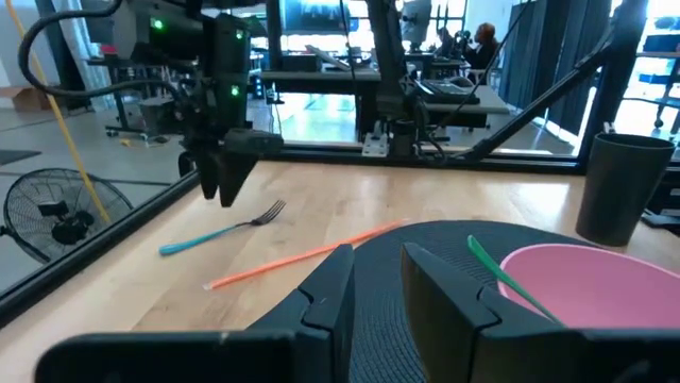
Against the green utensil at [475, 248], is the blue-handled fork at [171, 249] farther from or nearer to the camera? Reply farther or closer.
Answer: Farther
Toward the blue-handled fork at [171, 249]: must the green utensil at [475, 248] shift left or right in the frame?
Answer: Left
Is it at most 20 in in a straight line from the gripper's fingertips to the orange stick at [218, 283]? True or false?
Answer: True
